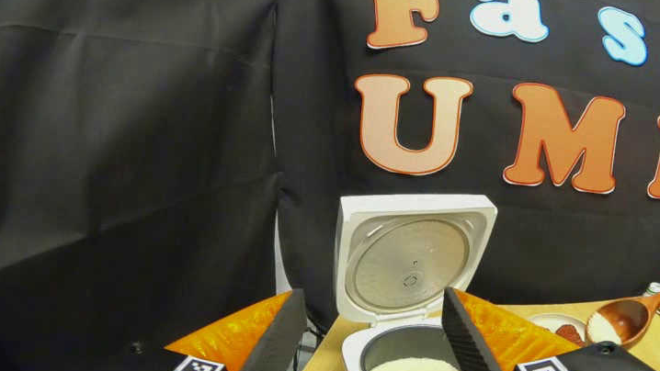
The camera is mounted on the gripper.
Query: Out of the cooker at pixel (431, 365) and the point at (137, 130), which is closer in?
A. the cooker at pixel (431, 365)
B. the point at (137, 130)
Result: A
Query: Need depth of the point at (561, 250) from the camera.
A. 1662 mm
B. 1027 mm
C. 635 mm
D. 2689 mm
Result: C
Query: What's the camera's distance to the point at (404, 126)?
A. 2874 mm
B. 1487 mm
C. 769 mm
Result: C
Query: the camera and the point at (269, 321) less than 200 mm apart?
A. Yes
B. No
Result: A
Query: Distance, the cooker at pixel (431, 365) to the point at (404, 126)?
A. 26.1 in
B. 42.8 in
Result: A
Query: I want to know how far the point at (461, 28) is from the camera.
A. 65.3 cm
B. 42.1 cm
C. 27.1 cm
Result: A
